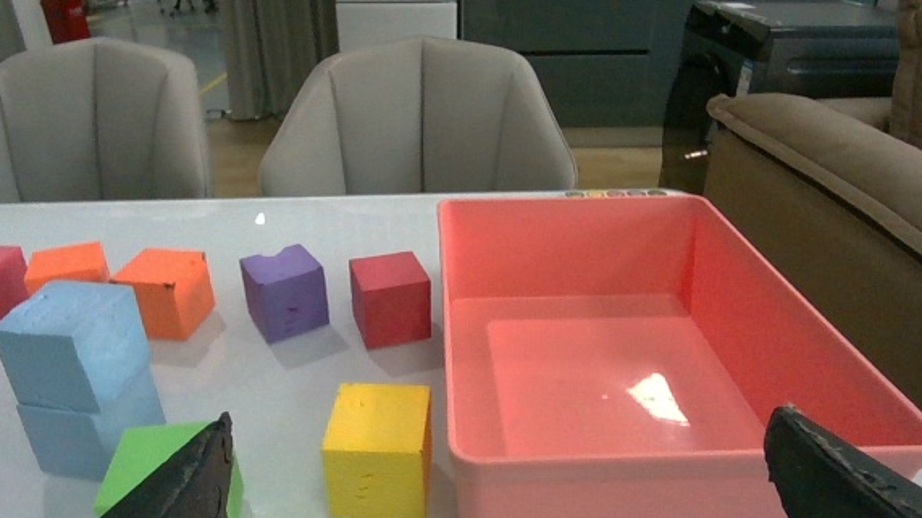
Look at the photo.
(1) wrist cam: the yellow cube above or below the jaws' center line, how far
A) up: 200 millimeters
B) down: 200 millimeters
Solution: B) down: 200 millimeters
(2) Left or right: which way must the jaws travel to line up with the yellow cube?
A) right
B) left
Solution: B) left
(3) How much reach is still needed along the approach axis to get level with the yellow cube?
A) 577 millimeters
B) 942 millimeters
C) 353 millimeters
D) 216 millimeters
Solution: D) 216 millimeters
